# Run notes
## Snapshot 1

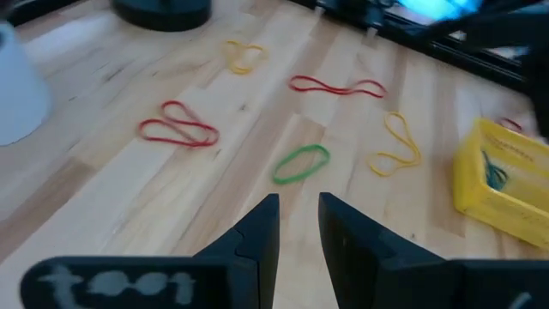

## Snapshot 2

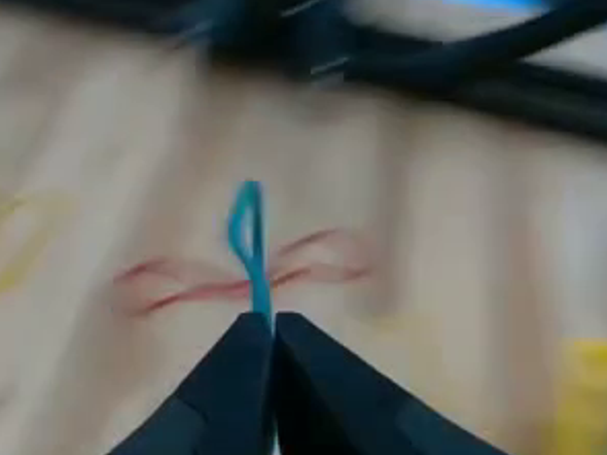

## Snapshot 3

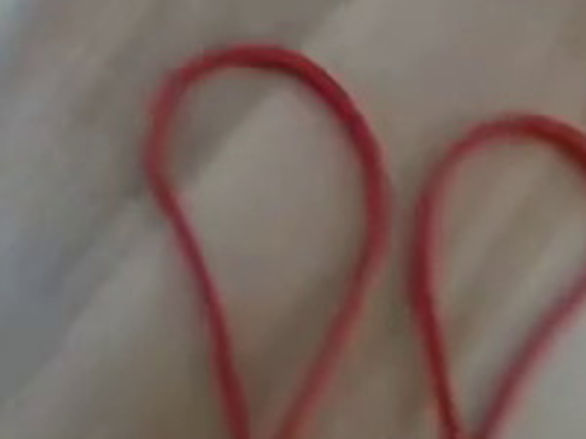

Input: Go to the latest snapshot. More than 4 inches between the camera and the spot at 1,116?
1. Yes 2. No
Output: 1
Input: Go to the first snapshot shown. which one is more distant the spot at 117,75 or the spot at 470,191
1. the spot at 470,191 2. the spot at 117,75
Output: 2
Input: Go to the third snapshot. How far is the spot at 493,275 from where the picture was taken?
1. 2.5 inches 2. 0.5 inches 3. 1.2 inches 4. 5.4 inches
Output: 4
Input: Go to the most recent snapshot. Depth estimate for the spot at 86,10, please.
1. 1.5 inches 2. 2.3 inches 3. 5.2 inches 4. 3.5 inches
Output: 3
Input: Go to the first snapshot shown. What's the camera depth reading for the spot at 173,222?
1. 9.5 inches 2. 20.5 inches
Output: 1
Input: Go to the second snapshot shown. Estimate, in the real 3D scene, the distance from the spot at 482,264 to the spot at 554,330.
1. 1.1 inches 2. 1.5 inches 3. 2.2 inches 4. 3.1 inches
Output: 3
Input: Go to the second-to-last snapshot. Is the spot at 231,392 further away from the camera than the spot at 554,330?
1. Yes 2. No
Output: 2
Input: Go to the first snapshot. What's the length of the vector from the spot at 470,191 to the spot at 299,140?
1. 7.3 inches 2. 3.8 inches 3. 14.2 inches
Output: 1
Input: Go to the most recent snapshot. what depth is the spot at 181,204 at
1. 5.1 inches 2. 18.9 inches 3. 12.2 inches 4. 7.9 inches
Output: 1
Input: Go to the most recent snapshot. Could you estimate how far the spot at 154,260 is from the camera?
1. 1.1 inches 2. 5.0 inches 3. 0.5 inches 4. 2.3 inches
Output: 2
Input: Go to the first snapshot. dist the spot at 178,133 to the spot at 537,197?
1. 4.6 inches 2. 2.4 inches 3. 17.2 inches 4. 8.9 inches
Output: 3
